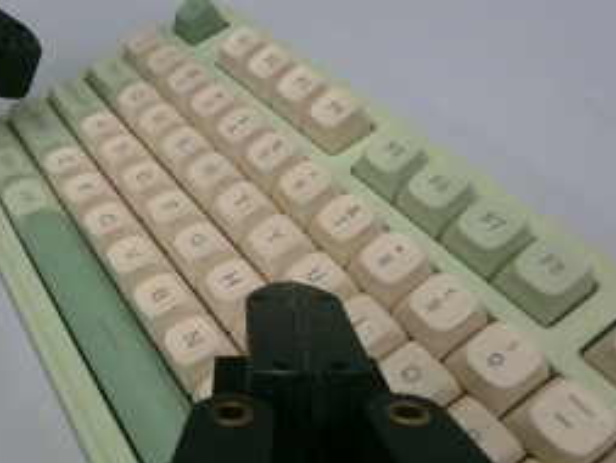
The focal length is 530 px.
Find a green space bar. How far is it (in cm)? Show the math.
Location: (137, 383)
Endpoints: (80, 349), (136, 318)
Apparent size = √((136 - 80)² + (349 - 318)²) = 64 px
Physical size ≈ 1.8 cm
Distance from the camera = focal length × physical size / apparent size = 530 × 1.8 / 64 = 14.9 cm
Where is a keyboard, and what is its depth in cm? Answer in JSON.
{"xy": [203, 176], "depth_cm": 17.6}
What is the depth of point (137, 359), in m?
0.143
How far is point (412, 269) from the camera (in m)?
0.139
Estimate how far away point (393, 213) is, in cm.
15.9
